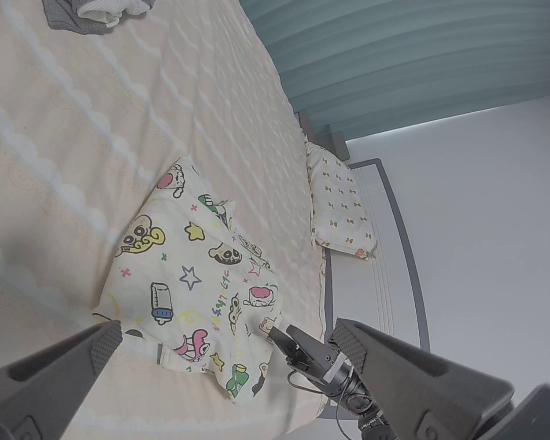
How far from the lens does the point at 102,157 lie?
167 millimetres

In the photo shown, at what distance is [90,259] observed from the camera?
0.474 feet

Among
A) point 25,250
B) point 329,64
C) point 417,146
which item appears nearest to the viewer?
point 25,250

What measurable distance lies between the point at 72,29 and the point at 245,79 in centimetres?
53.1

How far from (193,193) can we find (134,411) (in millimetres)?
231

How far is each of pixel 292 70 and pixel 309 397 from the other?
5.607 feet

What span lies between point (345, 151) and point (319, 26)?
0.86 metres

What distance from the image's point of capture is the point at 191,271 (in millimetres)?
209

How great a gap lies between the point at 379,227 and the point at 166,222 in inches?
49.64

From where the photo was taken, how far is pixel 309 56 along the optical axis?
1265mm

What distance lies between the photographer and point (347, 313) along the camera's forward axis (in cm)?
106.0

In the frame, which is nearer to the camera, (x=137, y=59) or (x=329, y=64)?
(x=137, y=59)

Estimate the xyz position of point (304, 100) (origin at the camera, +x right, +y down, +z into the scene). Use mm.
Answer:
(236, -862, 1557)

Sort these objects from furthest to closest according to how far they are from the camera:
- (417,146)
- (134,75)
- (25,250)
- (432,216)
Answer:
(417,146) > (432,216) > (134,75) > (25,250)

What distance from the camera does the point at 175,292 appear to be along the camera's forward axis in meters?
0.18

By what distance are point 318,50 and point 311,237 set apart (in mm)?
1149

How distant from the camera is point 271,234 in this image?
1.783ft

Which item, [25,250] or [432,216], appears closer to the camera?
[25,250]

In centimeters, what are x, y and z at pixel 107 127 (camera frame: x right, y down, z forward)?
(-16.0, -9.2, 17.4)

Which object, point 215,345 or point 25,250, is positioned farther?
point 215,345

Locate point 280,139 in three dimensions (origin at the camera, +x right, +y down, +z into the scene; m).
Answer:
(0.027, -0.295, 0.819)

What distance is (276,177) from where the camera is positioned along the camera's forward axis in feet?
2.20

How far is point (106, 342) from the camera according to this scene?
68 mm
